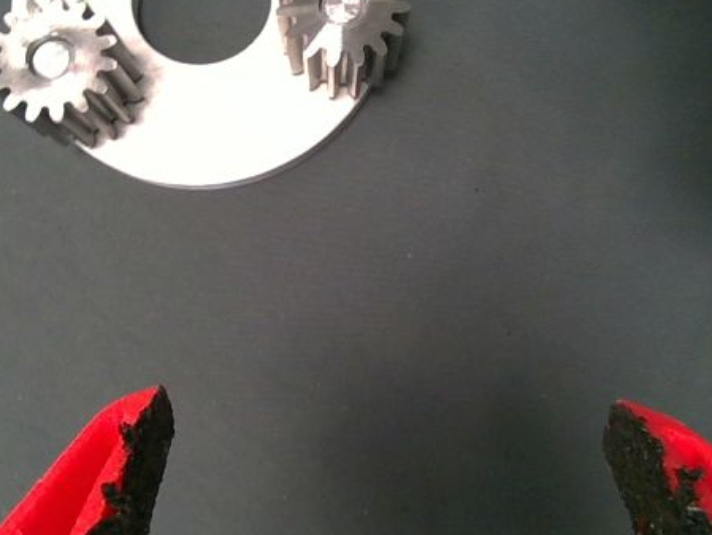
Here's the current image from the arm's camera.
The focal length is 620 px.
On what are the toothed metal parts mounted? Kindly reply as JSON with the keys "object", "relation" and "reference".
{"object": "gears", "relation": "on", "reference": "silver metal plate"}
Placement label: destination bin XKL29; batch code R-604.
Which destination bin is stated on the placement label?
Bin XKL29
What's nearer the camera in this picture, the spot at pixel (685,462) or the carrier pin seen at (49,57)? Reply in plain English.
The spot at pixel (685,462) is closer.
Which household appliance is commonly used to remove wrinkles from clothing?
A clothes iron
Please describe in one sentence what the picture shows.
The picture shows a silver metal plate carrying toothed gears on a dark surface, with two red gripper fingers with black tips at the lower edges.
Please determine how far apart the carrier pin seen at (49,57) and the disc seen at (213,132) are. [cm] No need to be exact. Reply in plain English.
Around 5 cm, point to point.
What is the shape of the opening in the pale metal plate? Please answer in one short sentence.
The opening appears to be round.
